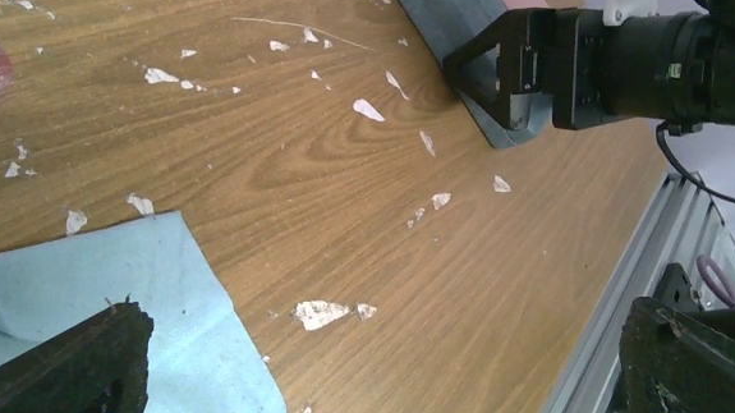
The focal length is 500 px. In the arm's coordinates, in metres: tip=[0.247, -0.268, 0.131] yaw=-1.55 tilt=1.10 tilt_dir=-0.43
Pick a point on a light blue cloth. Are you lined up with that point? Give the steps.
Light blue cloth: pixel (214, 397)
Spot straight below the gripper: (167, 372)
Gap right in the picture ≈ 0.019 m
Gap up in the picture ≈ -0.007 m
Picture right, in the arm's axes = (cos(yaw), sin(yaw)) = (cos(-1.55), sin(-1.55)) = (0.021, -1.000)
Picture up, in the arm's axes = (-sin(yaw), cos(yaw)) = (1.000, 0.021)
Move = gap right × picture right + gap up × picture up = 0.019 × (0.021, -1.000) + (-0.007) × (1.000, 0.021) = (-0.007, -0.019) m
Goal = tip + move = (0.247, -0.268) + (-0.007, -0.019) = (0.240, -0.287) m
Length of the move = √((-0.007)² + (-0.019)²) = 0.02025 m
Lined up (within 0.02 m)? 0.02025 ≥ 0.02, so no
